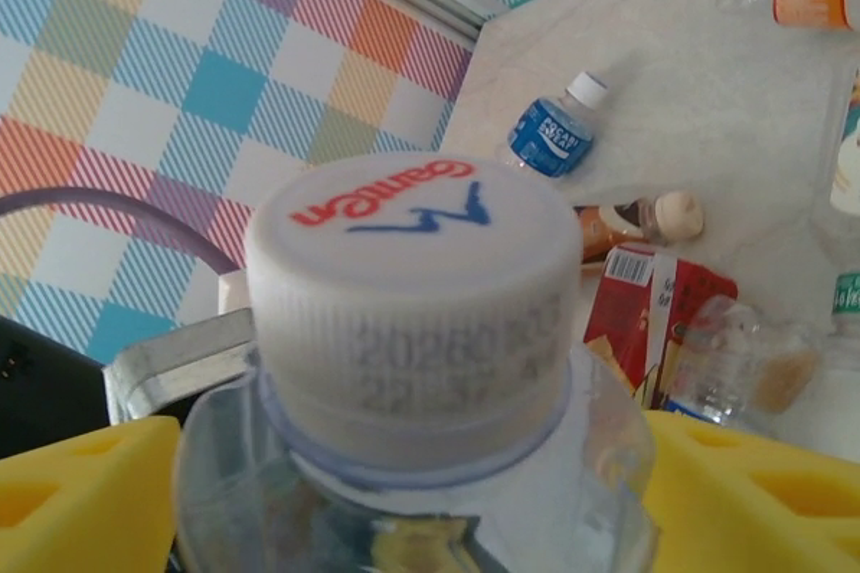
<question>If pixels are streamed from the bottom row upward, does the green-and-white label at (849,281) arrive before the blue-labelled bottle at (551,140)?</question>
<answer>yes</answer>
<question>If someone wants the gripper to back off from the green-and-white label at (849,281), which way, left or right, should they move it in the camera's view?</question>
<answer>left</answer>
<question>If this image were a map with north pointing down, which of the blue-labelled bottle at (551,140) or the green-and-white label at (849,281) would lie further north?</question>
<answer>the green-and-white label</answer>
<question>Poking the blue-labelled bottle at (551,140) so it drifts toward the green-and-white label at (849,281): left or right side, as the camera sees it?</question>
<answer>left</answer>
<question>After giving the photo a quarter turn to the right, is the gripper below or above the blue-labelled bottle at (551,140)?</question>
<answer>above</answer>
